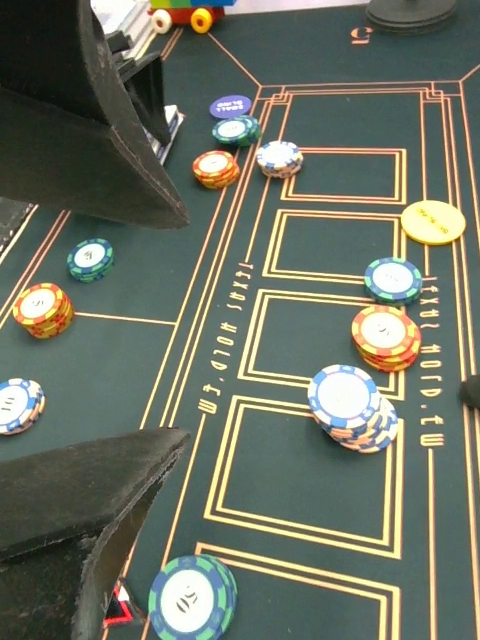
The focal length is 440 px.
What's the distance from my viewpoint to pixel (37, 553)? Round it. 7 centimetres
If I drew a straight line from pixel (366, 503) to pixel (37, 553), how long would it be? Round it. 21 centimetres
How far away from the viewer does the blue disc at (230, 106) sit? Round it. 50 centimetres
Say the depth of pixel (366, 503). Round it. 24 centimetres
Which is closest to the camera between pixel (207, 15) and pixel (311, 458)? Pixel (311, 458)
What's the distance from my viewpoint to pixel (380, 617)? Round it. 21 centimetres
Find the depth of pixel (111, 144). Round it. 8 centimetres
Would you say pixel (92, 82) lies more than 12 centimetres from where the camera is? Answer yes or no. No
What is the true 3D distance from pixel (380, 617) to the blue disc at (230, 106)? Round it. 49 centimetres
